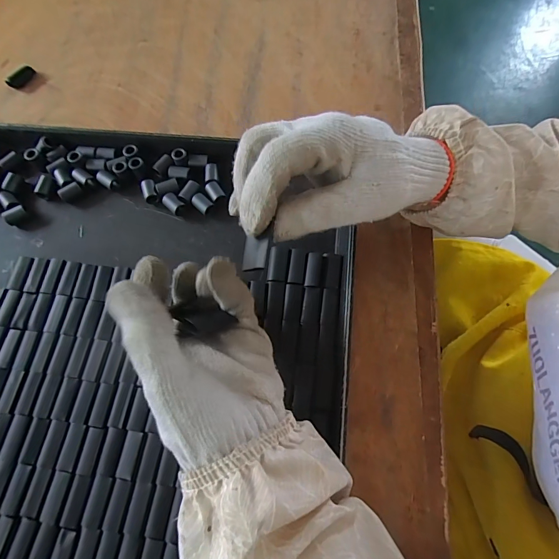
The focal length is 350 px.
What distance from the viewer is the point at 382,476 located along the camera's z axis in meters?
0.258

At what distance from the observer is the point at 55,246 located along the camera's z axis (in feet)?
1.094

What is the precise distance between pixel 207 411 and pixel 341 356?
0.126 m

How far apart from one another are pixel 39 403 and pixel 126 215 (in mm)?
177

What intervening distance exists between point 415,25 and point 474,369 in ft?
1.386

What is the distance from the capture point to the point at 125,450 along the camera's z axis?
0.842 feet

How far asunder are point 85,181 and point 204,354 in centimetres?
24.2

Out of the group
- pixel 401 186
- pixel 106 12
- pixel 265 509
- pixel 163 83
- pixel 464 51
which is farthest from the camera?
pixel 464 51

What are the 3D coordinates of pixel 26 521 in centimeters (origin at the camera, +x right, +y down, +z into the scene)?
(-17.4, 16.7, 24.3)

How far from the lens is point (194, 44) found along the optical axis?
1.396 feet

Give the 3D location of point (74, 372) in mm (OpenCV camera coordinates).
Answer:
(-161, 74, 278)

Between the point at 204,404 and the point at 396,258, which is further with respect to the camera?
the point at 396,258

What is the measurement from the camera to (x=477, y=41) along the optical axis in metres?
1.403

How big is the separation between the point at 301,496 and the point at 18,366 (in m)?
0.248

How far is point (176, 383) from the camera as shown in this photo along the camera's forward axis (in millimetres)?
177

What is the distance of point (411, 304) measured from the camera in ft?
0.997

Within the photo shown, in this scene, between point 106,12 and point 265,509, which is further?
point 106,12

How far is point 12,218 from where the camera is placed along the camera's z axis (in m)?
0.340

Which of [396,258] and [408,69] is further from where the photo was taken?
[408,69]

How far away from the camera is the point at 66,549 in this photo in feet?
0.777

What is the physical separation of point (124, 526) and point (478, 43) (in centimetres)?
182.7

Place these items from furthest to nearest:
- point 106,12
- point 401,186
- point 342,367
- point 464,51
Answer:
point 464,51 → point 106,12 → point 342,367 → point 401,186

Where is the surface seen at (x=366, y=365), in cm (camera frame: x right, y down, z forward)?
(7.1, 7.0, 28.6)
